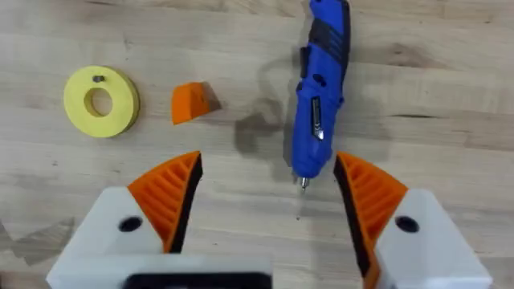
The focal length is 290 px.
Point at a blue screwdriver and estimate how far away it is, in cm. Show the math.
Location: (324, 55)
Edges: (297, 92), (343, 97)
Apparent span = sqrt((343 - 297)^2 + (97 - 92)^2) = 46 px
Actual span: about 5.3 cm
Distance = focal length * actual span / apparent span = 290 * 5.3 / 46 = 33.4 cm
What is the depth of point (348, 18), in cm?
32.2
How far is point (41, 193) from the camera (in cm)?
41.0
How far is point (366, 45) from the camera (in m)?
0.354
